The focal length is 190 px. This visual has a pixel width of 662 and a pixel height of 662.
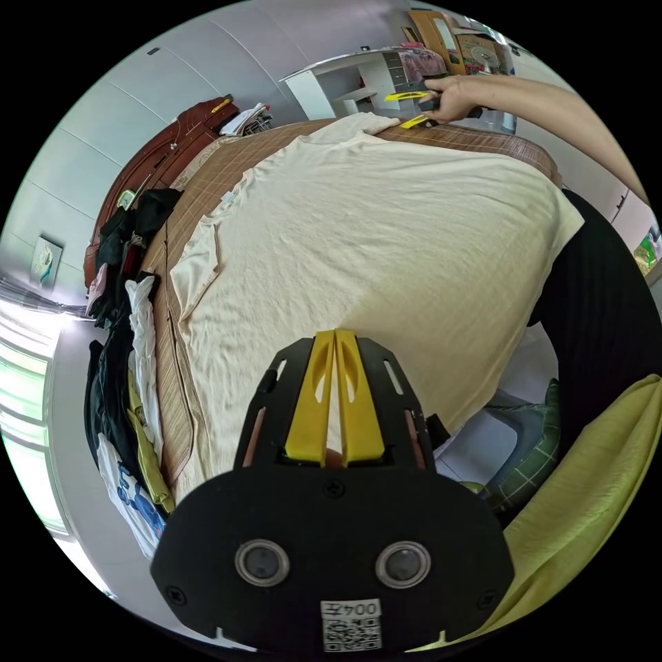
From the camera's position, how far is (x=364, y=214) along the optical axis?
0.222m

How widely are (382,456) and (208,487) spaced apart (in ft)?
0.195

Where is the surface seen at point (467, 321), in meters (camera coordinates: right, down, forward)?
(0.107, -0.012, 0.133)

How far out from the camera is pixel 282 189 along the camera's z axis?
331 millimetres

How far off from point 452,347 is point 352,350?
3.44 inches

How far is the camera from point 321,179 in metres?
0.287

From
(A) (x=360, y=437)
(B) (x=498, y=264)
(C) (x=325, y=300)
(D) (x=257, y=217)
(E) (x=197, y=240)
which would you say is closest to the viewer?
(A) (x=360, y=437)

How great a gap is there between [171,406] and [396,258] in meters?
0.499

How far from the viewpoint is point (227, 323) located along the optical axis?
11.27 inches

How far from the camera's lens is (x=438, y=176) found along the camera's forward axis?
180 mm

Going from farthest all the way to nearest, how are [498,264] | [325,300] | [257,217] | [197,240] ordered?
1. [197,240]
2. [257,217]
3. [325,300]
4. [498,264]

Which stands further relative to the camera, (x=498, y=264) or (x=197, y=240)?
(x=197, y=240)

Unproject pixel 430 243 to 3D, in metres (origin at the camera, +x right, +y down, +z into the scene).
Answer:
(0.095, -0.091, 0.164)

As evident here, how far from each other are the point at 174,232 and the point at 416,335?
3.392ft

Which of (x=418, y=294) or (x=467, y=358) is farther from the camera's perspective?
(x=418, y=294)

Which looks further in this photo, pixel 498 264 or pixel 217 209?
pixel 217 209

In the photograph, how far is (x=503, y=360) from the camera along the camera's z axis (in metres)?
0.122

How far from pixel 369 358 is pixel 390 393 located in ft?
0.078

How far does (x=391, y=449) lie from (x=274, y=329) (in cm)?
20.5

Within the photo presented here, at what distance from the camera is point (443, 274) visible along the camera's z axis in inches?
5.91

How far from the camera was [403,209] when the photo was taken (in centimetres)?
19.4

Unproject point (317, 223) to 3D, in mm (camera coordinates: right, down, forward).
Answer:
(-23, -165, 257)

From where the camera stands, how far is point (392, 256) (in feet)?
0.593
